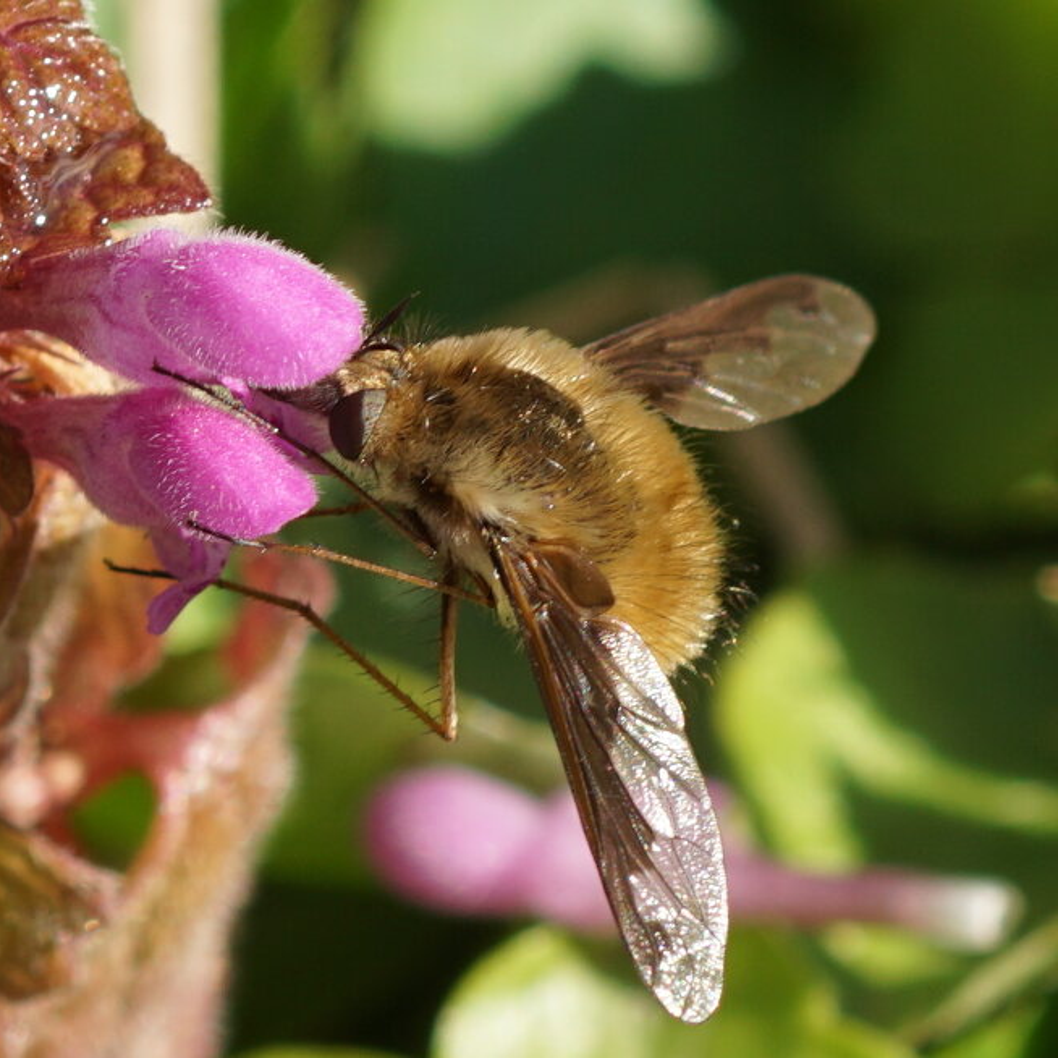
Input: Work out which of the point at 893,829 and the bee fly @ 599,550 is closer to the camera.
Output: The bee fly @ 599,550
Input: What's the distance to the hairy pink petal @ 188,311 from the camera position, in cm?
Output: ~7.4 centimeters
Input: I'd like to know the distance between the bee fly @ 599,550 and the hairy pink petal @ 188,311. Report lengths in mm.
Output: ~16 millimeters
